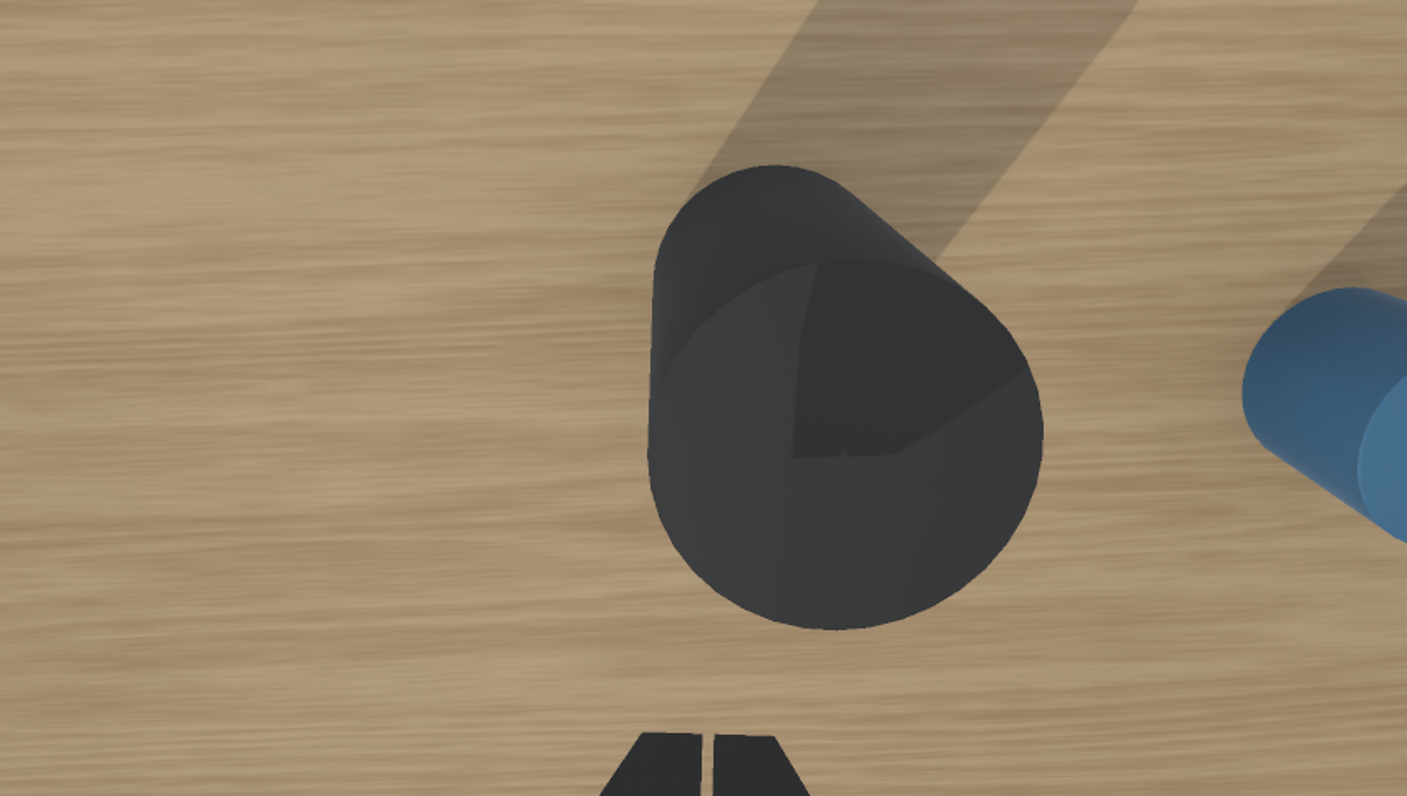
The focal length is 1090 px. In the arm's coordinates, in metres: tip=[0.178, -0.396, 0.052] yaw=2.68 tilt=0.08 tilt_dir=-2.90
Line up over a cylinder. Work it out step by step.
Cylinder: pixel (828, 408)
Spot straight below the gripper: (681, 376)
Gap right in the picture ≈ 0.014 m
Gap up in the picture ≈ 0.021 m, after correcting for the viewing angle (in raw pixels, the point is below the landing spot)
Picture right, in the arm's axes = (cos(yaw), sin(yaw)) = (cos(2.68), sin(2.68)) = (-0.895, 0.445)
Picture up, in the arm's axes = (-sin(yaw), cos(yaw)) = (-0.445, -0.895)
Move = gap right × picture right + gap up × picture up = 0.014 × (-0.895, 0.445) + 0.021 × (-0.445, -0.895) = (-0.022, -0.013) m
New position = tip + move = (0.178, -0.396) + (-0.022, -0.013) = (0.156, -0.409) m
Distance to move = √((-0.022)² + (-0.013)²) = 0.026 m
Already lined up (within 0.02 m)? 0.026 ≥ 0.02, so no
